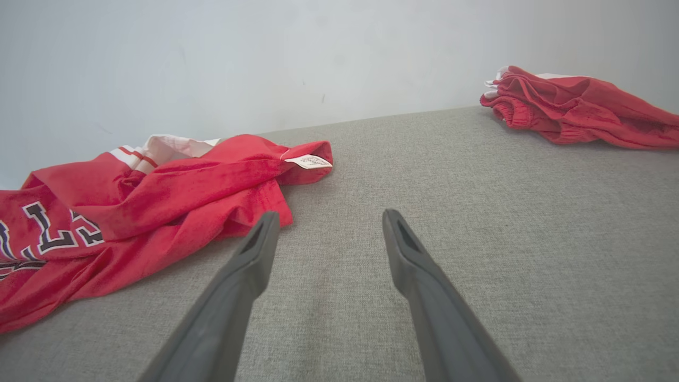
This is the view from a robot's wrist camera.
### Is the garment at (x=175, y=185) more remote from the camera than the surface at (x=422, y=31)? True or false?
false

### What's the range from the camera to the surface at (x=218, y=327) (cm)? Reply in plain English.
From where the picture was taken, the surface at (x=218, y=327) is about 6 cm away.

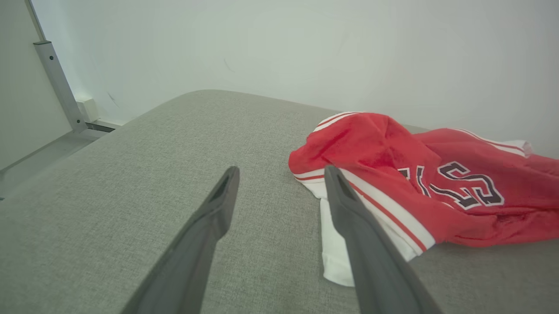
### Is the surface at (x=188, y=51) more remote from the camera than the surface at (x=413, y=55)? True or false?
true

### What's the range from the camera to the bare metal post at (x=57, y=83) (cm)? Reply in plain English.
From where the picture was taken, the bare metal post at (x=57, y=83) is about 62 cm away.

